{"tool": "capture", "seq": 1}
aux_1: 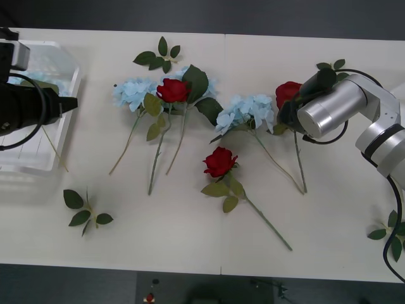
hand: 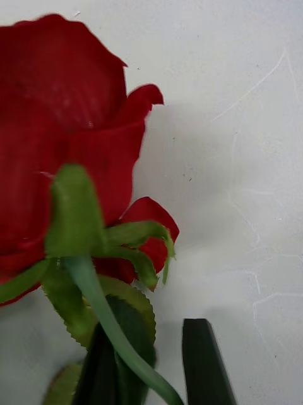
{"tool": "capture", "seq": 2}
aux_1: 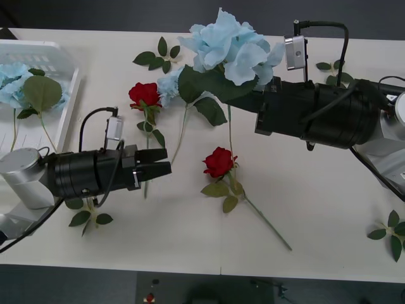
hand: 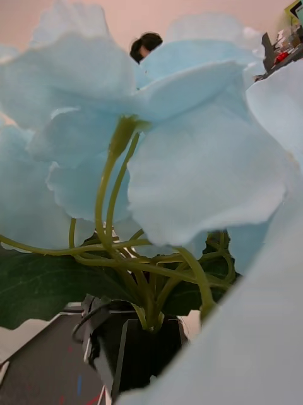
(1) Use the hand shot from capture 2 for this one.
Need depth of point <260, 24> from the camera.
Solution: 231.8 cm.
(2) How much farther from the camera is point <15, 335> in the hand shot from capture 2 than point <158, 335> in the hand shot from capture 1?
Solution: 247.0 cm.
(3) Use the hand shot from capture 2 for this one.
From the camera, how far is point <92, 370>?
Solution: 171.1 cm.
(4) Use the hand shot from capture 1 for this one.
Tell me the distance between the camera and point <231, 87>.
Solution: 11.0 cm.
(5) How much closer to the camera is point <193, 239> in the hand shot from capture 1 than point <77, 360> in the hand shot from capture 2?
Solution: 178.1 cm.
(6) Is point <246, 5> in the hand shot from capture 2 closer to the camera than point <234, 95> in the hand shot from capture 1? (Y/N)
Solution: N.
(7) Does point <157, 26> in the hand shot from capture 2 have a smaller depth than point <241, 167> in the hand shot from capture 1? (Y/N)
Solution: N.
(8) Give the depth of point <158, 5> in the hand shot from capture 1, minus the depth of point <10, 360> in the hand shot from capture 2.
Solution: -252.3 cm.
